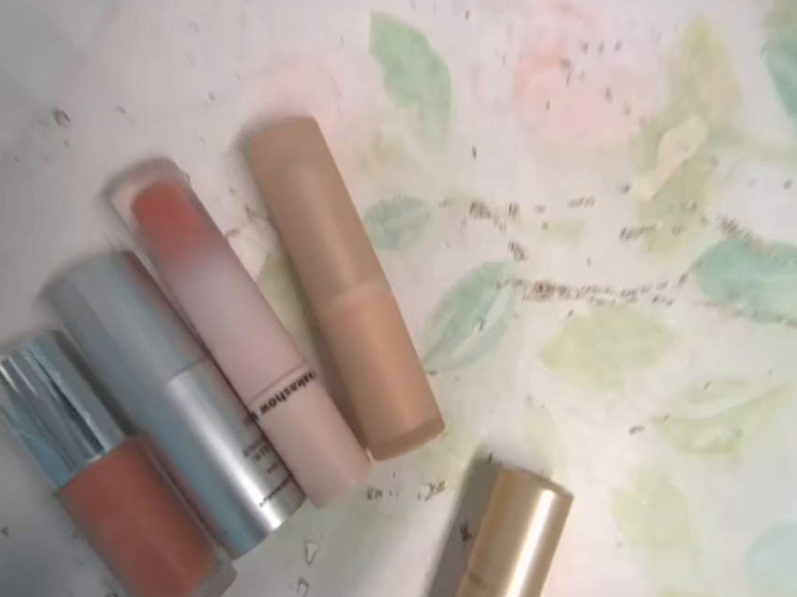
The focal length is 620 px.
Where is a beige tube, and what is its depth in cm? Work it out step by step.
Position in the image: (395, 413)
Opposite edges: (279, 122), (409, 450)
Apparent size = sqrt((409 - 279)^2 + (450 - 122)^2) = 353 px
Actual size ≈ 8.4 cm
Distance = focal length * actual size / apparent size = 620 * 8.4 / 353 = 14.8 cm
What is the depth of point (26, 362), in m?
0.150
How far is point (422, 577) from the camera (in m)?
0.169
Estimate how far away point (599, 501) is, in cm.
17.3
